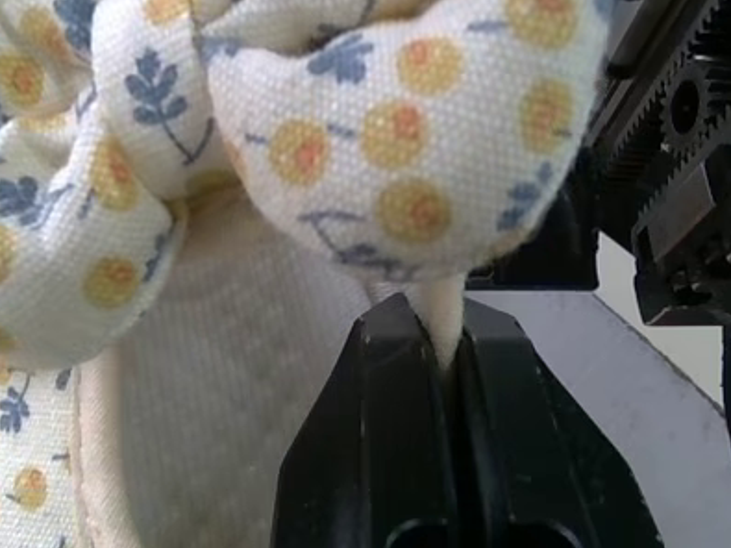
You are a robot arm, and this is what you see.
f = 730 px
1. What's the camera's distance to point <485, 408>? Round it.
7 centimeters.
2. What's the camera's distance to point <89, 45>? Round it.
7 centimeters.
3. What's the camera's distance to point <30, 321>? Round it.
6 centimeters.
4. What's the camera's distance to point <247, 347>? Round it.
12 centimeters.
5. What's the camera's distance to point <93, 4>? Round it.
7 centimeters.
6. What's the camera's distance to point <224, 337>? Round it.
12 centimeters.
